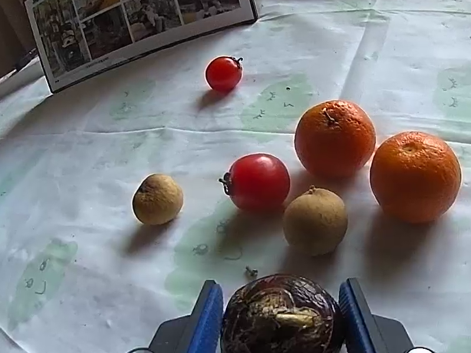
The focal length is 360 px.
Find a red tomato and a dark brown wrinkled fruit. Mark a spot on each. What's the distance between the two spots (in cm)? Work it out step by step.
Red tomato: at (256, 184), depth ≈ 16.2 cm
Dark brown wrinkled fruit: at (282, 325), depth ≈ 9.8 cm
Difference in the image plane ≈ 4.3 cm
Depth difference = 16.2 - 9.8 = 6.4 cm
Distance = √(difference in the image plane² + depth difference²) = √(4.3² + 6.4²) = 7.7 cm
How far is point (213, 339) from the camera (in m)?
0.100
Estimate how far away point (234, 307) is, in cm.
10.5
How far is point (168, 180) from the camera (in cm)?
18.3
